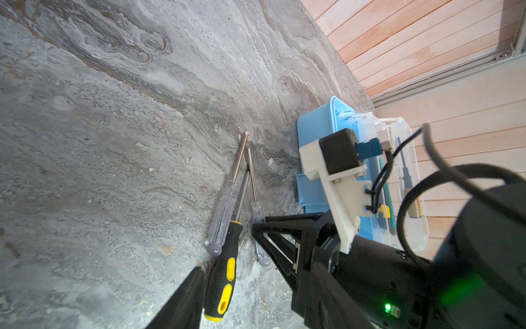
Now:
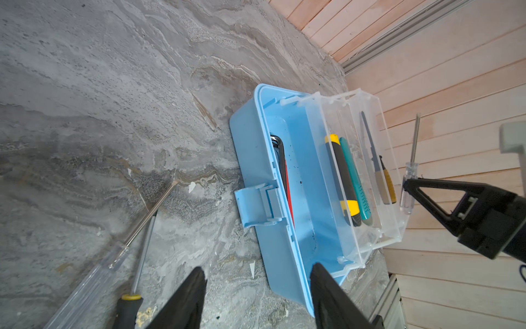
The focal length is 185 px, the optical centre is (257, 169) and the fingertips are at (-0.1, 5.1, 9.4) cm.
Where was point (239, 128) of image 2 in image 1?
[306, 127]
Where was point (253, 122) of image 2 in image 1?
[324, 123]
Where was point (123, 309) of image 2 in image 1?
[233, 228]
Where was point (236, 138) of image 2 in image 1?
[301, 134]
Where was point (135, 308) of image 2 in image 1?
[240, 230]
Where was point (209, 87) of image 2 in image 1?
[286, 92]
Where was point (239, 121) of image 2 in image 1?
[307, 122]
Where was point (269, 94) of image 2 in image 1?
[337, 105]
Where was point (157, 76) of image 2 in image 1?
[260, 75]
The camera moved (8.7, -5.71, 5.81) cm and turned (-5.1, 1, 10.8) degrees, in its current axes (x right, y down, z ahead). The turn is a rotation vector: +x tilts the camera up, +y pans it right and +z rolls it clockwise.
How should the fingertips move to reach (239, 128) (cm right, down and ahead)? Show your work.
In image 1: (306, 127)
Lens distortion: small
With the camera's turn undone = (306, 127) rotated by (5.1, -1, -10.8) degrees = (293, 101)
Shift in x = 293 - 239 = 54 px
Pixels from centre = 293 - 257 = 36 px
Depth = (focal length * move right - pixels from centre * move ahead) / shift = (185 * 8.7 - 36 * 5.81) / 54 = (1609.5 - 209.16) / 54 = 1400.34 / 54 = 25.9 cm
Right of the camera ~ -2.6 cm
Down from the camera ~ -5.4 cm
From the fingertips = (right, down, depth) - fingertips = (-2.6, -5.4, 25.9) - (-0.1, 5.1, 9.4) = (-2.5, -10.5, 16.5) cm
Would closing now pinch that exact spot? no
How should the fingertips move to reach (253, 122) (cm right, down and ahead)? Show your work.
In image 1: (324, 123)
Lens distortion: small
With the camera's turn undone = (324, 123) rotated by (5.1, -1, -10.8) degrees = (311, 94)
Shift in x = 311 - 253 = 58 px
Pixels from centre = 311 - 257 = 54 px
Depth = (focal length * move right - pixels from centre * move ahead) / shift = (185 * 8.7 - 54 * 5.81) / 58 = (1609.5 - 313.74) / 58 = 1295.76 / 58 = 22.3 cm
Right of the camera ~ -0.6 cm
Down from the camera ~ -5.3 cm
From the fingertips = (right, down, depth) - fingertips = (-0.6, -5.3, 22.3) - (-0.1, 5.1, 9.4) = (-0.5, -10.4, 12.9) cm
Would closing now pinch that exact spot? no
